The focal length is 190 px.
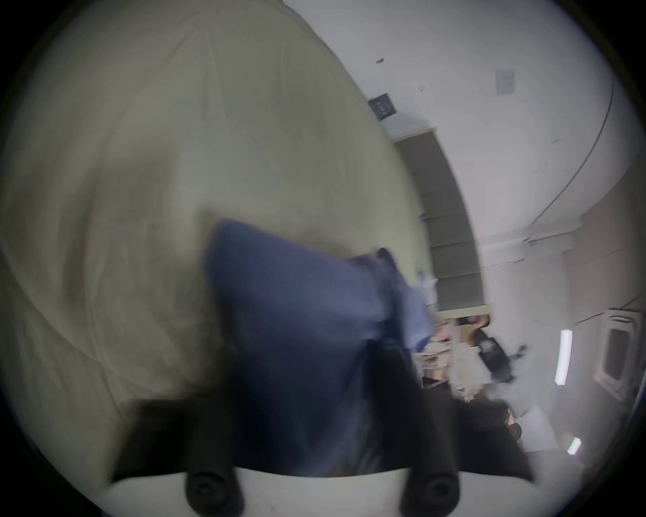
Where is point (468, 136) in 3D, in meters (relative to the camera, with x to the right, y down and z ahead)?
(0.872, -0.740, 0.769)

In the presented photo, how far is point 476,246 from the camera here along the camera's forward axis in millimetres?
751

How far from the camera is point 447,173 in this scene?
33.72 inches

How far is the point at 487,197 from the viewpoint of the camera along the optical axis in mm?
708

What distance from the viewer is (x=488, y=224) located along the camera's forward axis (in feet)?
2.317

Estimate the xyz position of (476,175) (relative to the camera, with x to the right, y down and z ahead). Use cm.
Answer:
(82.3, -44.8, 74.6)

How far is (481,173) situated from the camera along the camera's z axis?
72.6 centimetres

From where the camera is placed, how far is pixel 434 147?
0.909 m

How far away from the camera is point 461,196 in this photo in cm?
80.4

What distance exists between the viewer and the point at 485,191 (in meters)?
0.715

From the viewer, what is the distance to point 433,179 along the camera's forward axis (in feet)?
2.982
